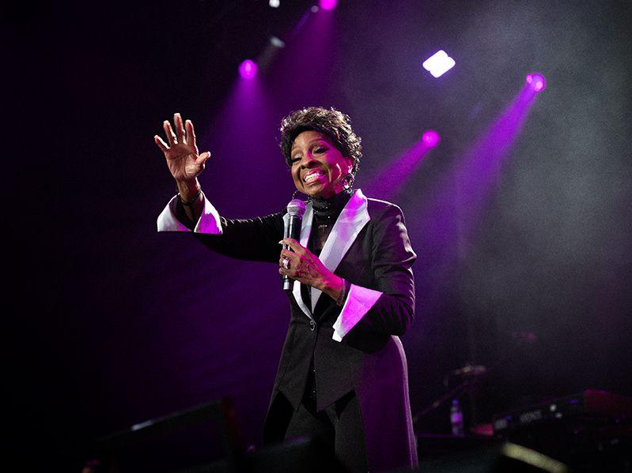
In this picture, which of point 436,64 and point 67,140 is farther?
point 436,64

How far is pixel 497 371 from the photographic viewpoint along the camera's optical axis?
7.29 m

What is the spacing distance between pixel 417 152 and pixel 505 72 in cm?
121

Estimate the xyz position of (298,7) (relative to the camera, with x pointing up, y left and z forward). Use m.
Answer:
(2.03, 0.15, 5.74)

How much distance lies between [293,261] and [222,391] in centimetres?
354

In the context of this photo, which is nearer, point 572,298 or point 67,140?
point 67,140

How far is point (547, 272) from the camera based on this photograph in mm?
7306

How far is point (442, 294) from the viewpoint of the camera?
7246mm

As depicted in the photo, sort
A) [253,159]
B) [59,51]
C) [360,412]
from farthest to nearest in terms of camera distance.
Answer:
[253,159] → [59,51] → [360,412]

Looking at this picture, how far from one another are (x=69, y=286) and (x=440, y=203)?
166 inches

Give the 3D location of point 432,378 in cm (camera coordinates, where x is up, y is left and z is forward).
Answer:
(-154, -126, 702)

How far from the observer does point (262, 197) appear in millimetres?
5692

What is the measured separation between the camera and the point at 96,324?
15.5 feet

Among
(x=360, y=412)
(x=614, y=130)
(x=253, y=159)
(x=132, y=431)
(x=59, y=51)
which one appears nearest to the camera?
(x=132, y=431)

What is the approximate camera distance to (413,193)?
7.14 metres

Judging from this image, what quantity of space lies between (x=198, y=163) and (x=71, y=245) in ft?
8.93

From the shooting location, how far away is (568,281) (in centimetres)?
719

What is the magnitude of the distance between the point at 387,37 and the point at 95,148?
293cm

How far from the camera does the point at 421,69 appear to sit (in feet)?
21.4

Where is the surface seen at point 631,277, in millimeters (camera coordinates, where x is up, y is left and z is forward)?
(-440, -3374, 6965)

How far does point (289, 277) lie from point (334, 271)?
259 millimetres

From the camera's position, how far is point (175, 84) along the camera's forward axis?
5.22 m

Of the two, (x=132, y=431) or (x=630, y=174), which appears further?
(x=630, y=174)
